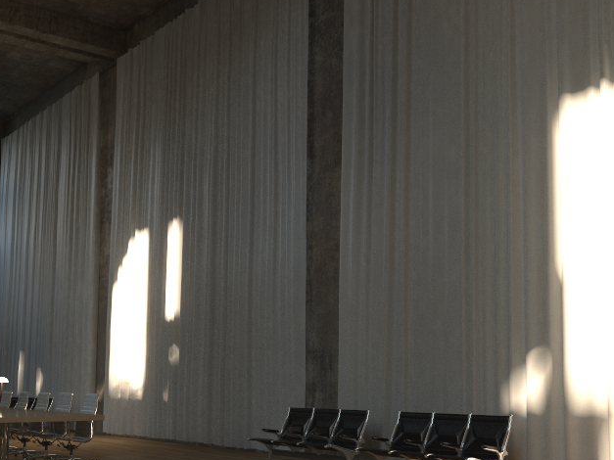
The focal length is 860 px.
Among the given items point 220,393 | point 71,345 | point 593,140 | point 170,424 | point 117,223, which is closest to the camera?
point 593,140

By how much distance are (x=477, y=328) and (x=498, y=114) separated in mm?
2645

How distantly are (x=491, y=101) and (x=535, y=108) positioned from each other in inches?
30.4

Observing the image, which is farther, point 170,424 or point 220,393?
point 170,424

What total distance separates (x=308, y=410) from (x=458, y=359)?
93.9 inches

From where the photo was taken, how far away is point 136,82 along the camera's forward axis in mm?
19736

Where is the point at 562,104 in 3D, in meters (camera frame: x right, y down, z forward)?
(2.90, -1.43, 9.68)

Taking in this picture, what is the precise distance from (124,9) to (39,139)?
655 cm

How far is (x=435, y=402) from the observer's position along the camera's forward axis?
10.8 metres

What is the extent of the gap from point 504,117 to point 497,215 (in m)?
1.21

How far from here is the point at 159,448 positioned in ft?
50.7

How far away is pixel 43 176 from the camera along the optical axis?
79.7 ft

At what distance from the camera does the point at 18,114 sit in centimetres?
2734

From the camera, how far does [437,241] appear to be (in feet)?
36.6

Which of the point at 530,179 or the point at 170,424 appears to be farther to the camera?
the point at 170,424

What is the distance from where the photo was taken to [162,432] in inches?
672

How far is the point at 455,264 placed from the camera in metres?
10.8

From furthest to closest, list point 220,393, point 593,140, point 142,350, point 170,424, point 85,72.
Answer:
1. point 85,72
2. point 142,350
3. point 170,424
4. point 220,393
5. point 593,140

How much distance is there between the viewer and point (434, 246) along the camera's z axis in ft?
36.7

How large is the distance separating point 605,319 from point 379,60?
5460 millimetres

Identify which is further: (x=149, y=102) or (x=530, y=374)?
(x=149, y=102)

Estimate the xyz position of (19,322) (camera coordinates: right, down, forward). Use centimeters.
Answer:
(-802, 262, 2479)

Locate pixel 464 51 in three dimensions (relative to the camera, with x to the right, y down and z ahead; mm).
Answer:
(2035, -2295, 11132)
